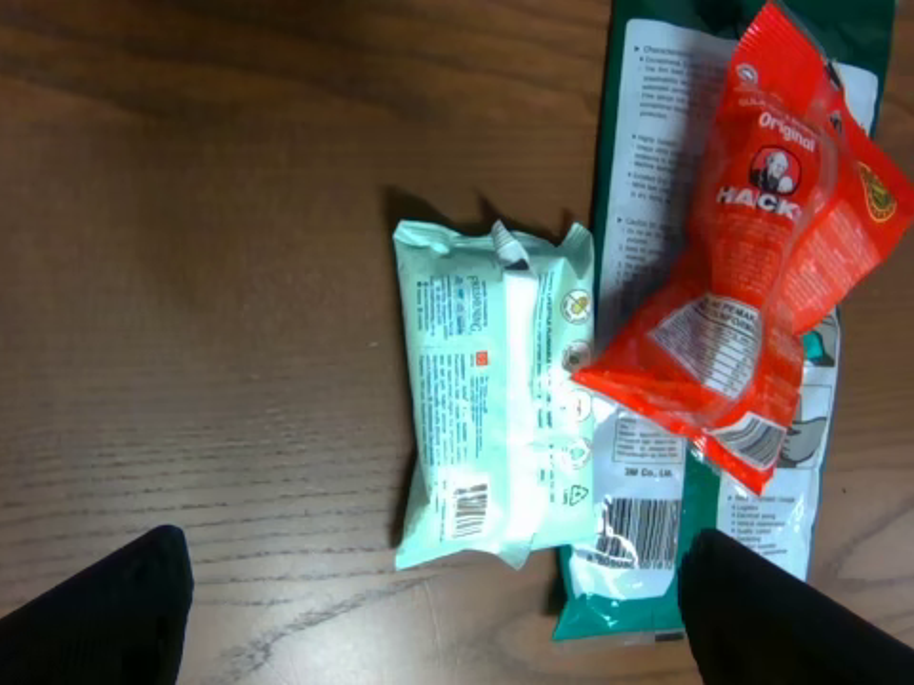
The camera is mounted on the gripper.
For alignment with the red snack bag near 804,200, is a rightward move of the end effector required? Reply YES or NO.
YES
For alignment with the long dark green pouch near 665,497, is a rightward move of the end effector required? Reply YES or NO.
YES
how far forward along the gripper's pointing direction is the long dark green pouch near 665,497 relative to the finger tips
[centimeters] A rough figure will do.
14 centimeters
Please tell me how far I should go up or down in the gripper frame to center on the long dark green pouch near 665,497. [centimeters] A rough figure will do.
down 10 centimeters
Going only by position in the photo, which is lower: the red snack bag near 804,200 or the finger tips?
the finger tips
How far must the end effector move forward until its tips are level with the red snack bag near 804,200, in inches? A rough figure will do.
6 inches
